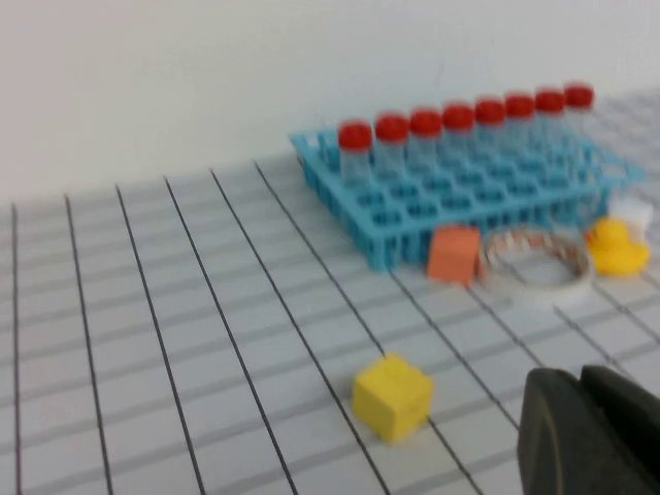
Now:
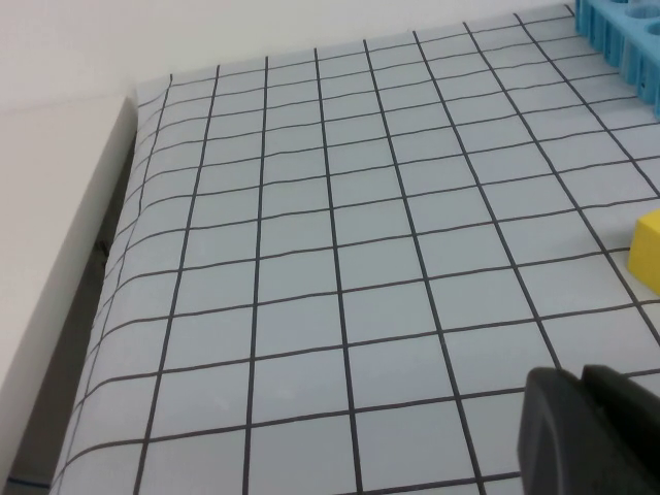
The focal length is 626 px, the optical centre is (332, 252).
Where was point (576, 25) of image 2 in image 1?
[306, 179]
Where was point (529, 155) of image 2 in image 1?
[272, 304]
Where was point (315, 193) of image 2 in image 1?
[74, 359]
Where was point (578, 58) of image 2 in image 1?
[308, 210]
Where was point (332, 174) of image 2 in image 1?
[92, 339]
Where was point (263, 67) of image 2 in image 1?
[10, 216]
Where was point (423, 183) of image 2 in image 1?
[182, 339]
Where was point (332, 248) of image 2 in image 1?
[95, 419]
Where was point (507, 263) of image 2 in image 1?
[259, 415]
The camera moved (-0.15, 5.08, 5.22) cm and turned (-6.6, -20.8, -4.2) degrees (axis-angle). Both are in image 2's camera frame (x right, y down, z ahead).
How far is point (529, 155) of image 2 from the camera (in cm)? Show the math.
Same point in image 1: (272, 304)
Lens distortion: small
Without the rotation = (272, 304) rotated by (6.6, 20.8, 4.2) degrees = (502, 235)
Disparity in y = 235 − 155 = 80 px
Pixels from centre = 235 − 252 = -17 px
Depth = (focal length × move down − pixels from centre × move ahead) / disparity = (626 × 5.08 − (-17) × 5.22) / 80 = (3180.08 − (-88.74)) / 80 = 3268.82 / 80 = 40.9 cm
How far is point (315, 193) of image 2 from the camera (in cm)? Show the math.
Same point in image 1: (74, 359)
Lens distortion: small
Without the rotation = (74, 359) rotated by (6.6, 20.8, 4.2) degrees = (312, 270)
Disparity in y = 270 − 193 = 77 px
Pixels from centre = 270 − 252 = 18 px
Depth = (focal length × move down − pixels from centre × move ahead) / disparity = (626 × 5.08 − 18 × 5.22) / 77 = (3180.08 − 93.96) / 77 = 3086.12 / 77 = 40.1 cm
